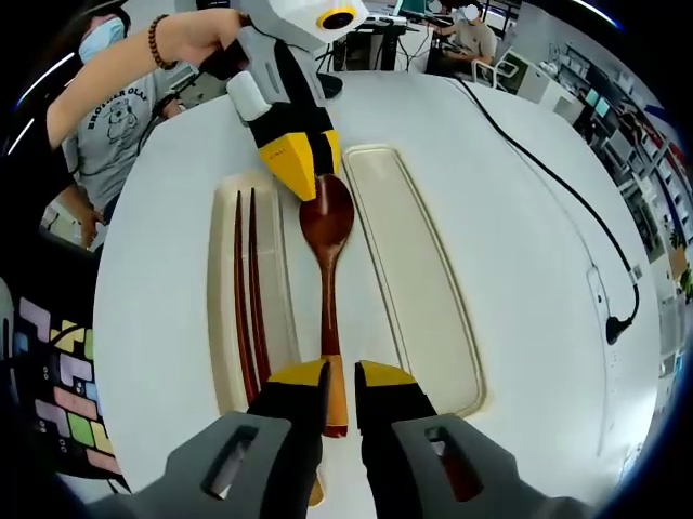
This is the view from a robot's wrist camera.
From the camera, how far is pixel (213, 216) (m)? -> 0.170 metres
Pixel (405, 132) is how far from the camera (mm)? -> 225 millimetres
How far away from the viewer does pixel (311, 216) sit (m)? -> 0.161 metres
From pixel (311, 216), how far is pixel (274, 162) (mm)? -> 47 millimetres
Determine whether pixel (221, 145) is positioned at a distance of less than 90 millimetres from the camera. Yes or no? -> No
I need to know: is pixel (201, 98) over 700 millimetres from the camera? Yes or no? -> Yes
